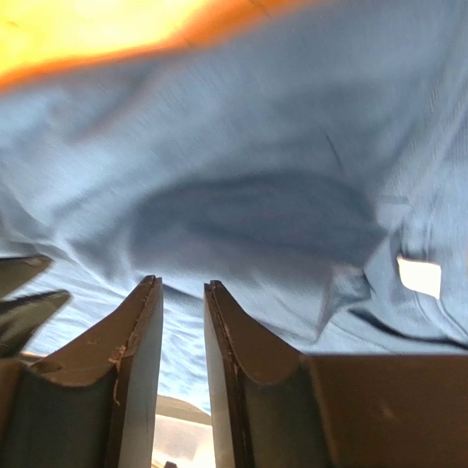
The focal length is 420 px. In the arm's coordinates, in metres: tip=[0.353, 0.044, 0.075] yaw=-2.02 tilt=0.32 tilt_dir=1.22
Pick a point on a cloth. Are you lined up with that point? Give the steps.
Cloth: at (241, 156)
Going straight down, the gripper lands at: (223, 170)
Gap right in the image ≈ 0.007 m
Gap up in the image ≈ 0.009 m
Image right, in the arm's axes = (cos(yaw), sin(yaw)) = (cos(-2.02), sin(-2.02)) = (-0.434, -0.901)
Image up, in the arm's axes = (-sin(yaw), cos(yaw)) = (0.901, -0.434)
Move = gap right * image right + gap up * image up = 0.007 * (-0.434, -0.901) + 0.009 * (0.901, -0.434) = (0.005, -0.010) m
New position = tip + move = (0.353, 0.044) + (0.005, -0.010) = (0.358, 0.034) m
Distance to move = sqrt(0.005^2 + (-0.010)^2) = 0.011 m
Lined up (within 0.02 m)? 0.011 < 0.02, so yes
